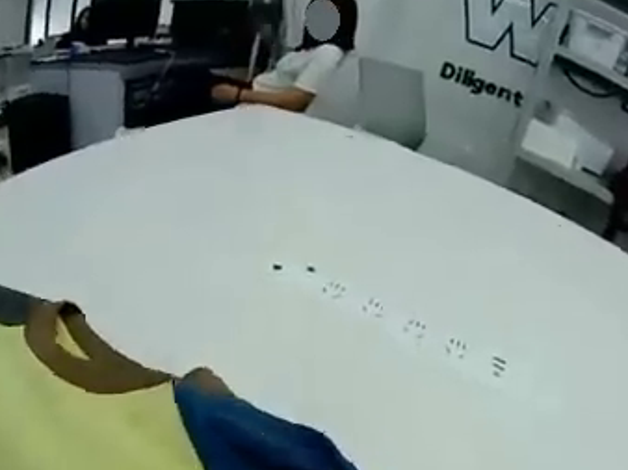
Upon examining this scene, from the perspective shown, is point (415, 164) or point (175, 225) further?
point (415, 164)

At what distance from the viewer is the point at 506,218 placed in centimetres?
63.1

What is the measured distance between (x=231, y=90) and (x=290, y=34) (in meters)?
0.951

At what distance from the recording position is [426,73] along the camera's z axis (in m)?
2.262

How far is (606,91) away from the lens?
1.744 metres

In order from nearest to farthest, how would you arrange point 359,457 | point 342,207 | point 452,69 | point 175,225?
point 359,457 → point 175,225 → point 342,207 → point 452,69

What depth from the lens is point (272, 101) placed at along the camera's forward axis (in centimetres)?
150.5

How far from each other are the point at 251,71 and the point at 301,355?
2419 mm

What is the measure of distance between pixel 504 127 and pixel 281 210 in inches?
84.46

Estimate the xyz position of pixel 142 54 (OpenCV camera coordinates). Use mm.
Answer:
(-1017, -1104, 1999)

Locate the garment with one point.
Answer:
[54,433]

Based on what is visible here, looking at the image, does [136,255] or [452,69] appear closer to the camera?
[136,255]

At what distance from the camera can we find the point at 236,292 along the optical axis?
0.336 m

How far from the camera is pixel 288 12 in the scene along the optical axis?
6.996 feet

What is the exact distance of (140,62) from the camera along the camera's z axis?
1.777 metres

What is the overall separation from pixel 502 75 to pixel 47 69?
2815 millimetres

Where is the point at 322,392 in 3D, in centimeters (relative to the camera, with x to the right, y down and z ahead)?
(0.5, 10.9, 25.6)

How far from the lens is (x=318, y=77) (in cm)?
151.9
